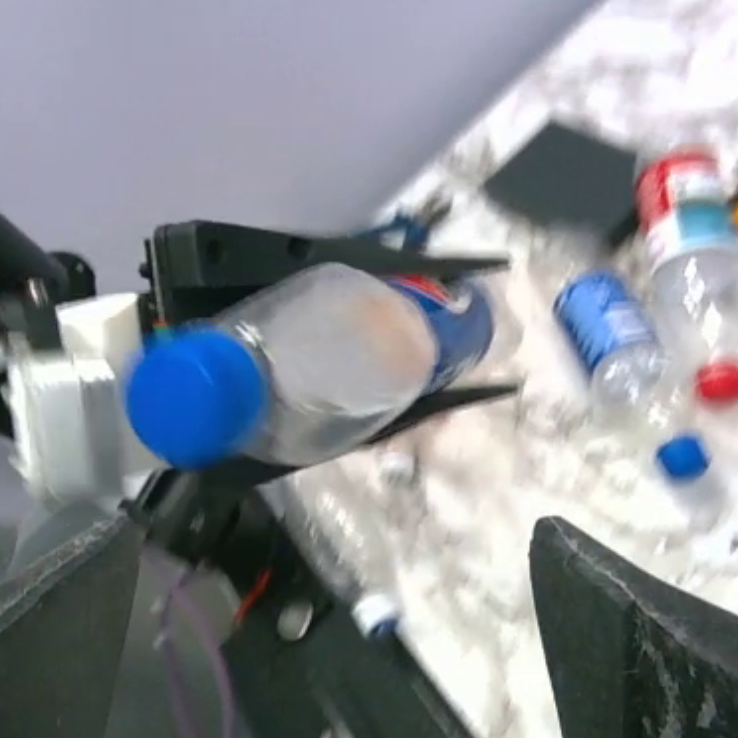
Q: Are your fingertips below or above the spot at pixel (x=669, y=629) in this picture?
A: above
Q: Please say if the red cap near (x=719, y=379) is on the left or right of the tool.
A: right
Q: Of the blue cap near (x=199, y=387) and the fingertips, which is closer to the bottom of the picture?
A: the fingertips
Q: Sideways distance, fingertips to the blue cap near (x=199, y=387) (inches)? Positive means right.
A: -1.2
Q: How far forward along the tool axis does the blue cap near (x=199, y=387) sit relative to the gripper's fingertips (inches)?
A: 1.6
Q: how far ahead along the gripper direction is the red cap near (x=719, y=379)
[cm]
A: 28.0
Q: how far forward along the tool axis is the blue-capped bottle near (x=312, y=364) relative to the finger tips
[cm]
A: 6.3
